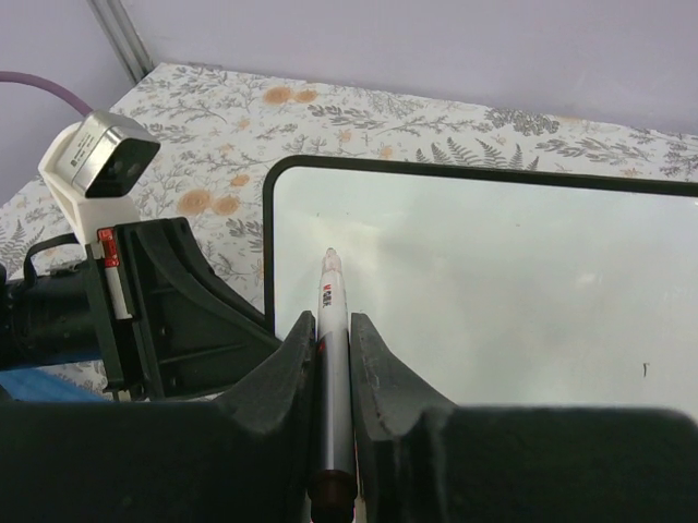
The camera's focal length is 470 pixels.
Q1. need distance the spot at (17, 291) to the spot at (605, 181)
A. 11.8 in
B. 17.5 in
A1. A. 11.8 in

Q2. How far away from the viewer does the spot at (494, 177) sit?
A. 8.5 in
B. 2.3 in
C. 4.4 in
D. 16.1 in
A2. A. 8.5 in

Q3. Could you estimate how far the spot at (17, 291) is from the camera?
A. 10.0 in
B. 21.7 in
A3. A. 10.0 in

